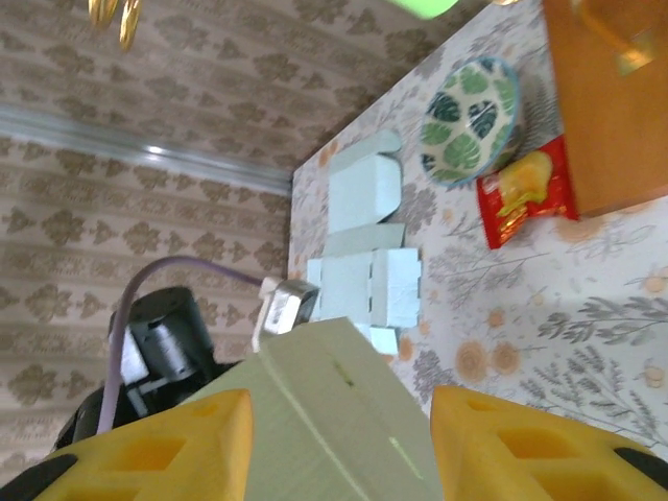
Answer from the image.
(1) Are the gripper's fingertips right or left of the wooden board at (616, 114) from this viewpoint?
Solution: left
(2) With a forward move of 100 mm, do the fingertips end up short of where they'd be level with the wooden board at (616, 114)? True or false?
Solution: true
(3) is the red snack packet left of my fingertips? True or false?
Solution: false
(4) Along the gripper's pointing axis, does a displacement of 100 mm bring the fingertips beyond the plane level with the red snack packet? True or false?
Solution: false
